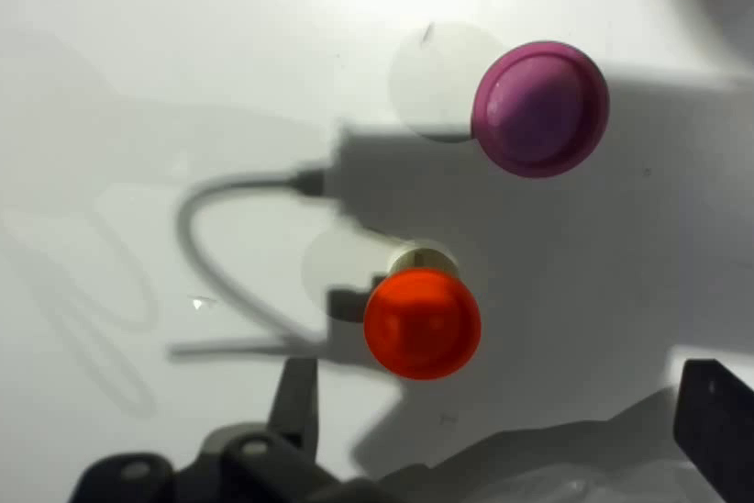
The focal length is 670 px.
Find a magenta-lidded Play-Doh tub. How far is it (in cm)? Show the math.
Location: (541, 109)
Endpoints: (510, 171), (572, 47)
Apparent size = √((572 - 510)² + (171 - 47)²) = 139 px
Physical size ≈ 5.0 cm
Depth = focal length × physical size / apparent size = 670 × 5.0 / 139 = 24.1 cm
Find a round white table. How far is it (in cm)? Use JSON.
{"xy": [13, 120], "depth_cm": 33.5}
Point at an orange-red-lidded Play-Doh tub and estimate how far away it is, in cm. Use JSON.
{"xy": [422, 325], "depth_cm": 30.0}
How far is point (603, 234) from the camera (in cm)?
32.4
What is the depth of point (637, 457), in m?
0.359
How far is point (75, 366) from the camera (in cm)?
38.0
